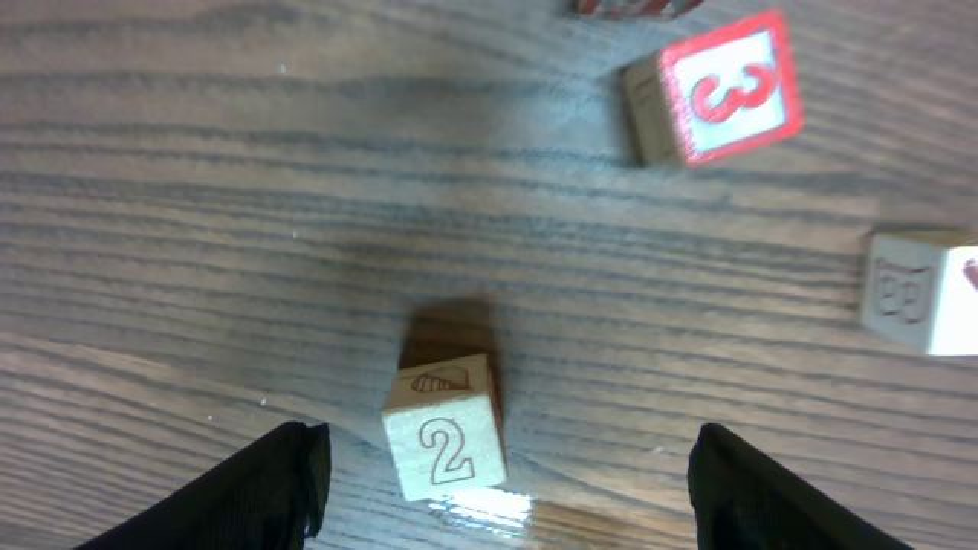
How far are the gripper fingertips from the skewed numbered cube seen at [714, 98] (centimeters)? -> 9.7
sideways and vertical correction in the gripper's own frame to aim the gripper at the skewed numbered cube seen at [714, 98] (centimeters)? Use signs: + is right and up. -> (5.5, 5.8)
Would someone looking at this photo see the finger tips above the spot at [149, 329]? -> no
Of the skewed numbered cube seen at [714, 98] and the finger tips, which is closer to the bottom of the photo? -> the finger tips
